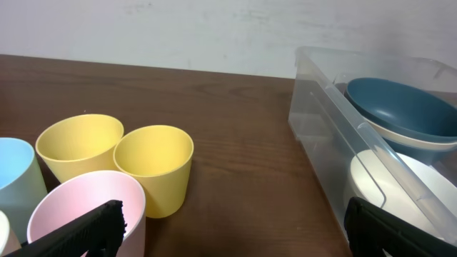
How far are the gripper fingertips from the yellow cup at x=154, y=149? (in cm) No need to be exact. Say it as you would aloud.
twenty centimetres

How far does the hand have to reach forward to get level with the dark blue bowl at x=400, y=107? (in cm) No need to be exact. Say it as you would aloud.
thirty-one centimetres

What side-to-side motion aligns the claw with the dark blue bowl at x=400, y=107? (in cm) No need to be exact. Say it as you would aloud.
thirty centimetres right

